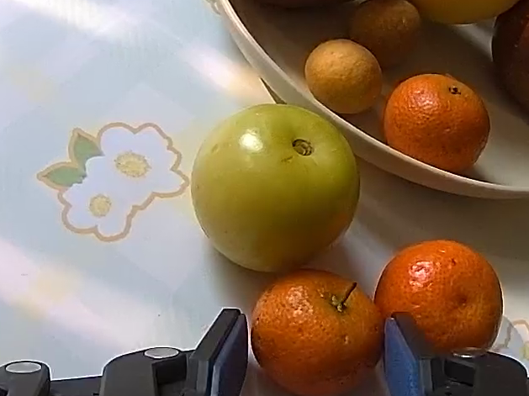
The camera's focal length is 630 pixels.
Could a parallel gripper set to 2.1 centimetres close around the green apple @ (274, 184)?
No.
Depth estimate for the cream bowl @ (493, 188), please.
20.3 centimetres.
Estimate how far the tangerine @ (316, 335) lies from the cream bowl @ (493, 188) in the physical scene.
8.8 centimetres.
